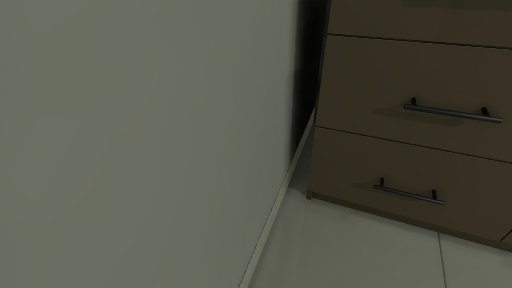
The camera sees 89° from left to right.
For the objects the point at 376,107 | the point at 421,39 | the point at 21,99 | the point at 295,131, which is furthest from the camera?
the point at 295,131

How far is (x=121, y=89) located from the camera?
19.7 cm

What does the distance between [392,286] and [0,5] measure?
0.887 metres

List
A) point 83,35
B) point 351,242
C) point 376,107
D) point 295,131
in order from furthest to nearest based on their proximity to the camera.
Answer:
point 295,131, point 351,242, point 376,107, point 83,35

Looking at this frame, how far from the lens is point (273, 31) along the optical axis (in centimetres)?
48.6

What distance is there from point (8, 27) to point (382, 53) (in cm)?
57.5

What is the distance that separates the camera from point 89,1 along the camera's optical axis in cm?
16.1

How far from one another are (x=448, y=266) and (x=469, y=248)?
104mm

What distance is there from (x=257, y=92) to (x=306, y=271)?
0.552 metres

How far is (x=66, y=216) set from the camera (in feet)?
0.581

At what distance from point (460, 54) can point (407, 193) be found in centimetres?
35.6

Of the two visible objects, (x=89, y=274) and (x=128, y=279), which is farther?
(x=128, y=279)

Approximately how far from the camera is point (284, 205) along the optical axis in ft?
3.034

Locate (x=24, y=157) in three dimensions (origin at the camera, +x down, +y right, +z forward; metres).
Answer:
(0.008, -0.130, 0.146)

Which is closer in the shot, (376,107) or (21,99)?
(21,99)

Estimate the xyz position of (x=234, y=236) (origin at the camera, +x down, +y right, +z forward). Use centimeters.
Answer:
(18.7, -4.3, 52.6)

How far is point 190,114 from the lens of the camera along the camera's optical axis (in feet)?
0.949

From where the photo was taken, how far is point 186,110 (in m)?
0.281

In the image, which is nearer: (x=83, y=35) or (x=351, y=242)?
(x=83, y=35)

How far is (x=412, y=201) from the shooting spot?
743 millimetres

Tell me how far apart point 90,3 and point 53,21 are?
0.090 feet

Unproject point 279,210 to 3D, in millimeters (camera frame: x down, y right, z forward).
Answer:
(232, 82, 909)

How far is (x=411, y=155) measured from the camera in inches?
25.80
